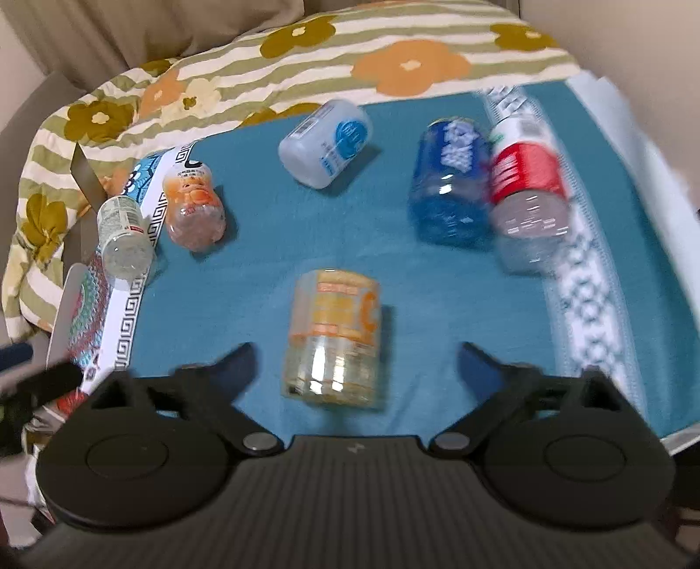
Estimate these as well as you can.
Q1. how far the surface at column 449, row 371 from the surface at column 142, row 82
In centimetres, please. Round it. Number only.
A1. 159

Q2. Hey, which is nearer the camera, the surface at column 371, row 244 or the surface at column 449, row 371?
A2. surface at column 449, row 371

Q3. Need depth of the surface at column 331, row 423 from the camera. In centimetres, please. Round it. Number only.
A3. 22

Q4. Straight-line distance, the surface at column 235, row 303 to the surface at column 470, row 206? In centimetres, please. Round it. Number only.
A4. 21

